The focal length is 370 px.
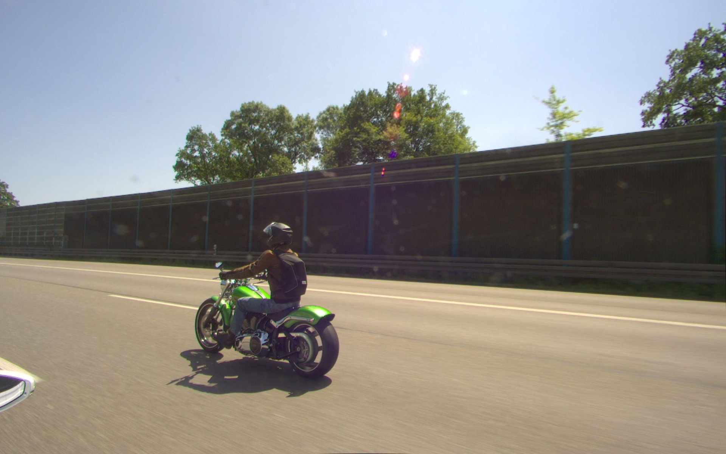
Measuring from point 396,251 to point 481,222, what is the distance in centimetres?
392

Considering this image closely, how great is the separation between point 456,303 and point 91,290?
10485 millimetres

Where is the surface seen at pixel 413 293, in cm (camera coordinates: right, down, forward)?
(143, 164, 1069)

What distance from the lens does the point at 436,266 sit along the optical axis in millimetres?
14085

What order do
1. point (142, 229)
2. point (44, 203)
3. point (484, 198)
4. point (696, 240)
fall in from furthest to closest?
point (44, 203), point (142, 229), point (484, 198), point (696, 240)

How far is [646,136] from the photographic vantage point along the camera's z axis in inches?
473

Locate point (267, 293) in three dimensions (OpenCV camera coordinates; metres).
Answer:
(-1.09, 0.65, 4.24)

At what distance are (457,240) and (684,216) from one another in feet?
23.5

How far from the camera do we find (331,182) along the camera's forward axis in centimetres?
1865

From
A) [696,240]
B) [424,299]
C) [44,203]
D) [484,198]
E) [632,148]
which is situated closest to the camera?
[424,299]

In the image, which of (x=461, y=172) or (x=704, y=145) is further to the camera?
(x=461, y=172)

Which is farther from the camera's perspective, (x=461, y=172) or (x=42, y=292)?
(x=461, y=172)

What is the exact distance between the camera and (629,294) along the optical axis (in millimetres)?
10494

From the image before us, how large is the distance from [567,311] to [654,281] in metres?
4.59

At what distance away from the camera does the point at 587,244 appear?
12.7 m

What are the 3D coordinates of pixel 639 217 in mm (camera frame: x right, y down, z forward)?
(8910, -517, 11986)

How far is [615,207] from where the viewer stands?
40.4ft

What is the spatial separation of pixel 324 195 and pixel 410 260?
5.70 meters

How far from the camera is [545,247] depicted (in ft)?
43.9

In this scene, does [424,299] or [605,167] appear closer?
[424,299]

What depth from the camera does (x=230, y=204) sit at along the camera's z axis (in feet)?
74.0

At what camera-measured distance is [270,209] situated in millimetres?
20718

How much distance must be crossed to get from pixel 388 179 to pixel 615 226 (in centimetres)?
885
